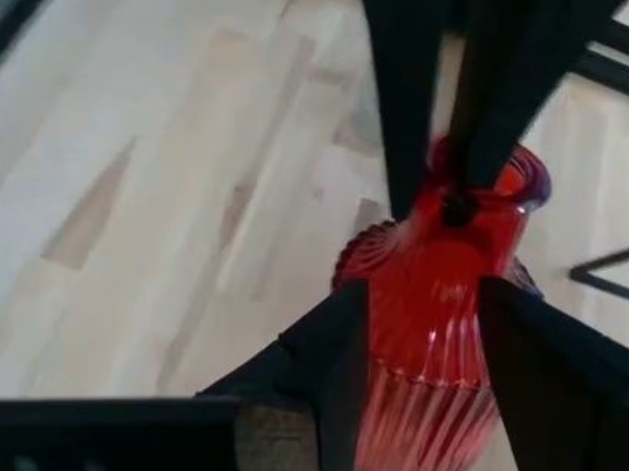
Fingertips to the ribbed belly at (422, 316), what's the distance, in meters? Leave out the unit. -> 0.006
